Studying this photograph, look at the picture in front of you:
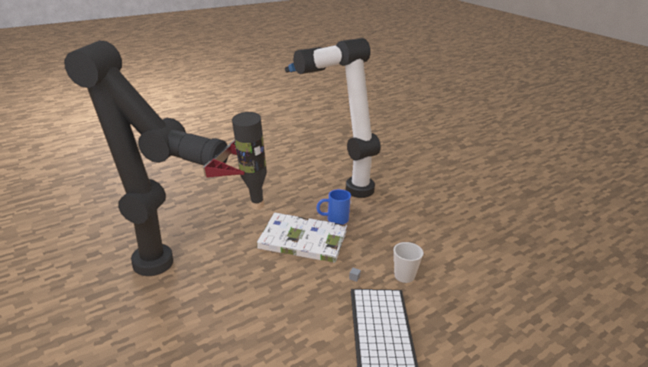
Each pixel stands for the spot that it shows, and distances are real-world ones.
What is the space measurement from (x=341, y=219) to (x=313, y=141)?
1.903ft

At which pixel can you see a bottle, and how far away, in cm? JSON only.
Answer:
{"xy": [251, 154], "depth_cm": 106.2}

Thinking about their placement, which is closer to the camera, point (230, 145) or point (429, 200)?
point (230, 145)

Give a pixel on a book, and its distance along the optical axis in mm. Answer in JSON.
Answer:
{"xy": [302, 237], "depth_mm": 1445}

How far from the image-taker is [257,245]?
1424 mm

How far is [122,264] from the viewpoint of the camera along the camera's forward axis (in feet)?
4.42

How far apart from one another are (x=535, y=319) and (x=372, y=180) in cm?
68.5

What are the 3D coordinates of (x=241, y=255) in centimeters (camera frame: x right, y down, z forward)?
(-22.7, 19.8, 139.7)

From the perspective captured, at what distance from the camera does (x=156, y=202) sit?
4.062 ft

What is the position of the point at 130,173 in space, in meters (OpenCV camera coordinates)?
(-0.449, -0.024, 1.182)

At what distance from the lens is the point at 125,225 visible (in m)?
1.49

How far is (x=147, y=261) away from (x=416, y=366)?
0.71 meters

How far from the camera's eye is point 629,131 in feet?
7.36

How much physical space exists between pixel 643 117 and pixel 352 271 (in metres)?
1.86

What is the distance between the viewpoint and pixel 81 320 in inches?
46.15

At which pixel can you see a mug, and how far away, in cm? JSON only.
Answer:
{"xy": [337, 206], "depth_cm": 150.8}

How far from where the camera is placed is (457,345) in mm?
1152

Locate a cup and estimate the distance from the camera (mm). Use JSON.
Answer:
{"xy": [406, 267], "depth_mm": 1293}

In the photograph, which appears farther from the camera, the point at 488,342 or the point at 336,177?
the point at 336,177

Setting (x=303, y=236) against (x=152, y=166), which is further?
(x=152, y=166)

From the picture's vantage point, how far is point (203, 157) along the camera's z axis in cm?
112.0
